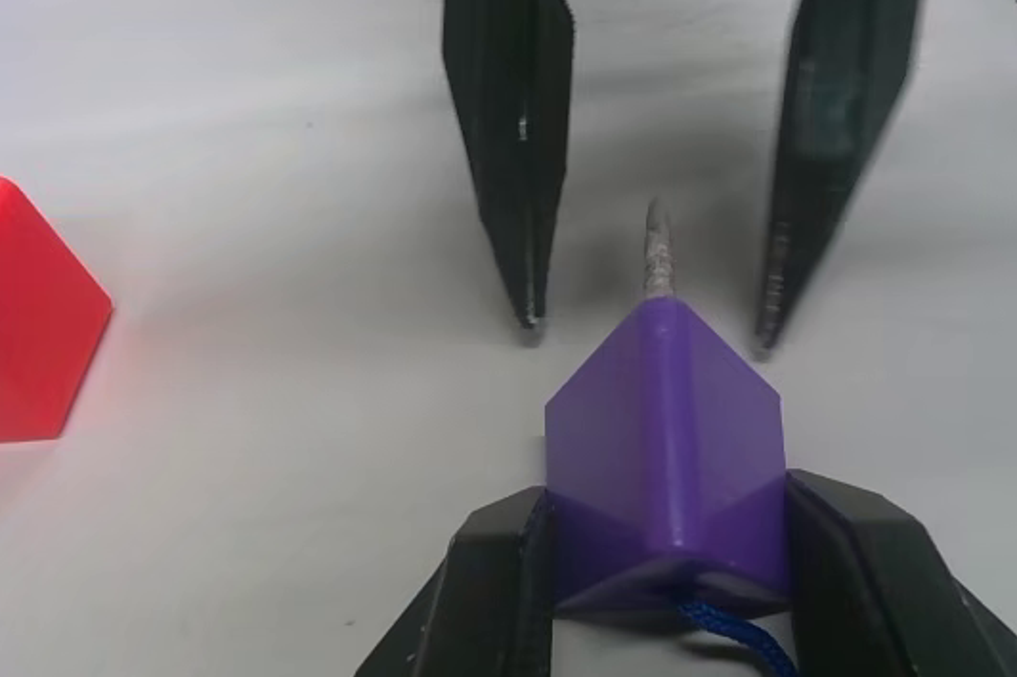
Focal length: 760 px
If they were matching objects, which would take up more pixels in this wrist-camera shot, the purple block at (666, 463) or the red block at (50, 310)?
The purple block
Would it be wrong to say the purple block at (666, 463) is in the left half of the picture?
Yes
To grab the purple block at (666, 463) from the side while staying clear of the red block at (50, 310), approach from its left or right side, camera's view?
Right
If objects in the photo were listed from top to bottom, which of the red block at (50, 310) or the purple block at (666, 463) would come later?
The purple block
